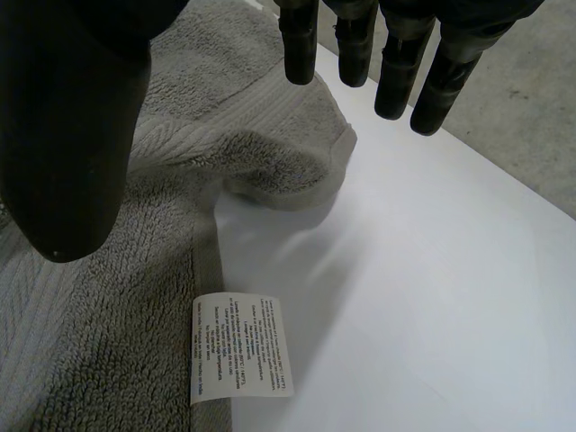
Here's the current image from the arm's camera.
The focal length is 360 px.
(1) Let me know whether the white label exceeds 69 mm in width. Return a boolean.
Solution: false
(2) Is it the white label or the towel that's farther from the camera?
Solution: the white label
